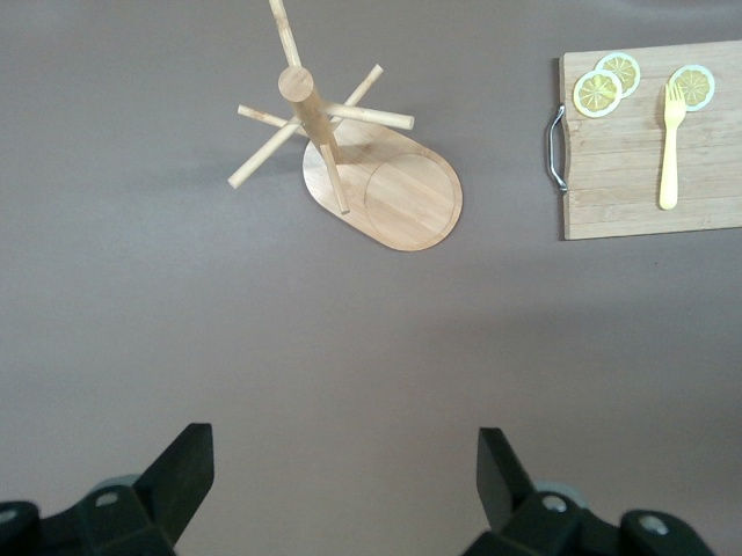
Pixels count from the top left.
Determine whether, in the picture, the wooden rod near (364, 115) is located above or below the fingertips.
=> above
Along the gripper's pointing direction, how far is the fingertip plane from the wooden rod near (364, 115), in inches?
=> 7.3 in
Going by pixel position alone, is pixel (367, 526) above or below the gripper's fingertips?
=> below
